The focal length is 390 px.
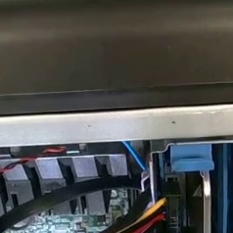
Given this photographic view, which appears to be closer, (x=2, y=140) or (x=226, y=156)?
(x=2, y=140)

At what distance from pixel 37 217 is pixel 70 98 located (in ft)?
0.735

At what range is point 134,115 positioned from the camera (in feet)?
0.424

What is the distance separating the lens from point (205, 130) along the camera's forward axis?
12.9 centimetres

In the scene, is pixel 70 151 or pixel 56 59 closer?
pixel 56 59

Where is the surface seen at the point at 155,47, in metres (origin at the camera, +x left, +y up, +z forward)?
(-0.012, 0.022, 0.121)

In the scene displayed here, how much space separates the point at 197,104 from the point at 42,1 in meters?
0.060

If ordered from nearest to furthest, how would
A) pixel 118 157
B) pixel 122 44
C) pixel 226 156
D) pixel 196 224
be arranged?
pixel 122 44, pixel 196 224, pixel 226 156, pixel 118 157

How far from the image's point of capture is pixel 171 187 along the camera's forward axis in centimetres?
15.5

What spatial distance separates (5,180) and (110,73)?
0.134m

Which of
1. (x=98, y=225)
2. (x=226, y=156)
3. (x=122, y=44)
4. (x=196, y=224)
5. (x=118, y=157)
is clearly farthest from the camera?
(x=98, y=225)

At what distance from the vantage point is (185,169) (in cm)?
14.5

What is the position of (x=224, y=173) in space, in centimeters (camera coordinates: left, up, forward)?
(-5.5, -2.9, 19.0)

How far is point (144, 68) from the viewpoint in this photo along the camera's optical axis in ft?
0.403

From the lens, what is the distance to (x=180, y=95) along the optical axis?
0.126m

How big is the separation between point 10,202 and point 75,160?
5.3cm

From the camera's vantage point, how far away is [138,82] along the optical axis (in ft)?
0.408

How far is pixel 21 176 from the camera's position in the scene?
0.225m

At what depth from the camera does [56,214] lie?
0.767 ft

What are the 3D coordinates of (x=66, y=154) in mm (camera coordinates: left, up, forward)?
(27, -21, 212)

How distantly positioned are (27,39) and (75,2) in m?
0.019

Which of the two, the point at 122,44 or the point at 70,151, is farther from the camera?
the point at 70,151

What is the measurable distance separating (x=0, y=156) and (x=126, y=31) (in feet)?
0.384
